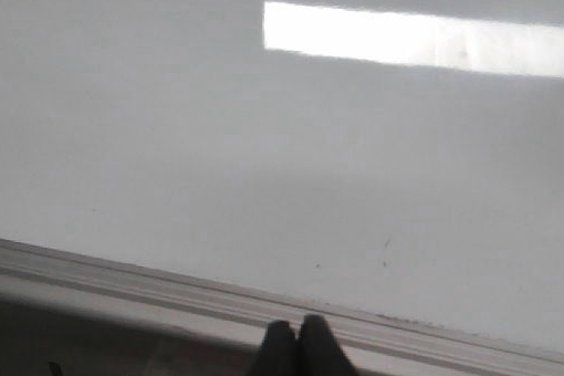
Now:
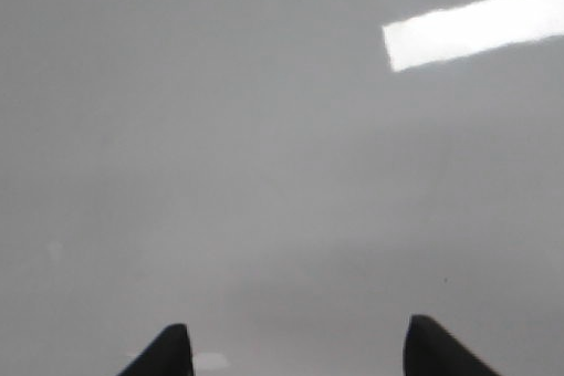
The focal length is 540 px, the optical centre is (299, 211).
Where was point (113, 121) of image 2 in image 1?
out of view
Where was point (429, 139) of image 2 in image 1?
out of view
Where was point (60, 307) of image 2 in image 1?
out of view
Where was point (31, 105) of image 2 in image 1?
out of view
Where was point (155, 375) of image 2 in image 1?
on the gripper
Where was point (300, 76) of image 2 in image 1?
out of view
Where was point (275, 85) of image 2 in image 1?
out of view
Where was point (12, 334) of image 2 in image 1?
out of view
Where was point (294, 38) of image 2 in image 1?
out of view
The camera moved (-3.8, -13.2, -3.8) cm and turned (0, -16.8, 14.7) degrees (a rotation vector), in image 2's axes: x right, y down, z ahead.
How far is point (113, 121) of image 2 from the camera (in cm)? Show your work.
Match in image 1: out of view, so can't triangulate
Depth by eye ~ 30.3 cm
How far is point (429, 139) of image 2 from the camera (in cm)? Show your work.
Match in image 1: out of view, so can't triangulate
Depth by eye ~ 23.4 cm
